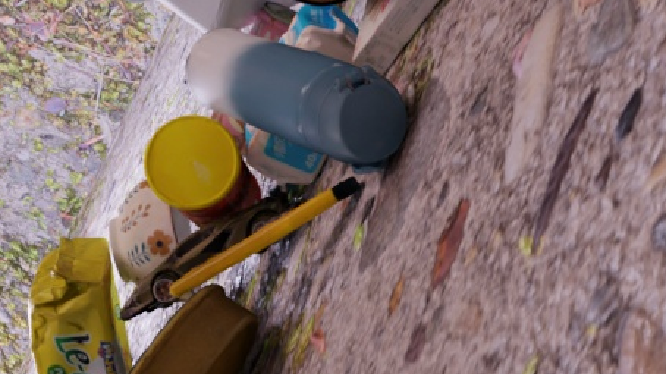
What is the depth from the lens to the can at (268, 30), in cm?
130.4
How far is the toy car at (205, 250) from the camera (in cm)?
103.0
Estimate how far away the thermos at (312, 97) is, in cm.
91.4
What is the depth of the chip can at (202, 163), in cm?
109.1
